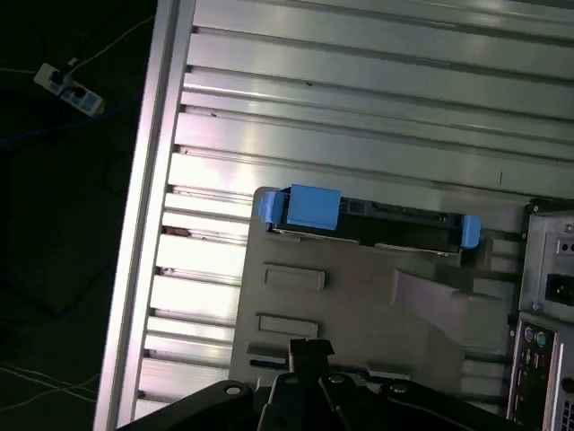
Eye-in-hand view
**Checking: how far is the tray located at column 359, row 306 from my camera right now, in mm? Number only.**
331

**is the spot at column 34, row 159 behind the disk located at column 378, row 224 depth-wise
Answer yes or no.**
Yes.

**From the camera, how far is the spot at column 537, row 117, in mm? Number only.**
347

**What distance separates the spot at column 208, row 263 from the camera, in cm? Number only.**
34.1

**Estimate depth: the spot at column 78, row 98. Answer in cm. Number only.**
114.1

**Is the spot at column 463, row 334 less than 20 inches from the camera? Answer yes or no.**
Yes.

